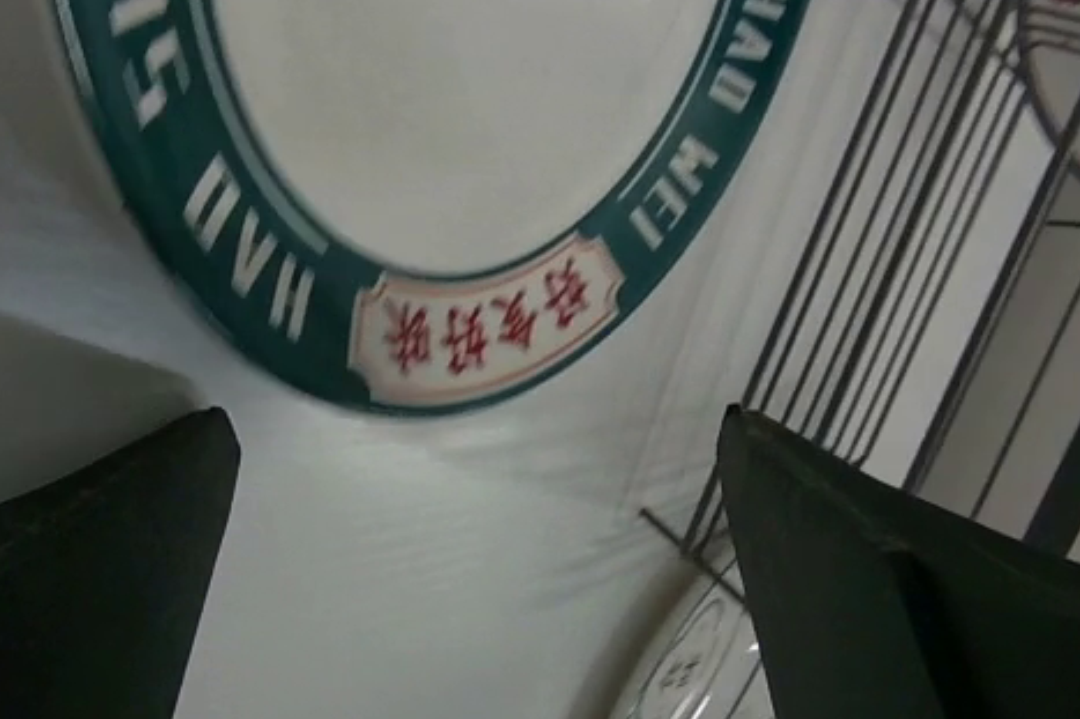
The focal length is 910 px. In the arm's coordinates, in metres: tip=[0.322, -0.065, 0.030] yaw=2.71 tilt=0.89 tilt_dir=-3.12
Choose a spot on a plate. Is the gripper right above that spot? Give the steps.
Plate: at (431, 38)
Spot straight below the gripper: (402, 393)
Gap right in the picture ≈ 0.021 m
Gap up in the picture ≈ 0.056 m
Picture right, in the arm's axes = (cos(yaw), sin(yaw)) = (cos(2.71), sin(2.71)) = (-0.908, 0.418)
Picture up, in the arm's axes = (-sin(yaw), cos(yaw)) = (-0.418, -0.908)
Move = gap right × picture right + gap up × picture up = 0.021 × (-0.908, 0.418) + 0.056 × (-0.418, -0.908) = (-0.042, -0.042) m
Target = tip + move = (0.322, -0.065) + (-0.042, -0.042) = (0.280, -0.107) m
Length of the move = √((-0.042)² + (-0.042)²) = 0.059 m
Lined up (within 0.02 m)? 0.059 ≥ 0.02, so no
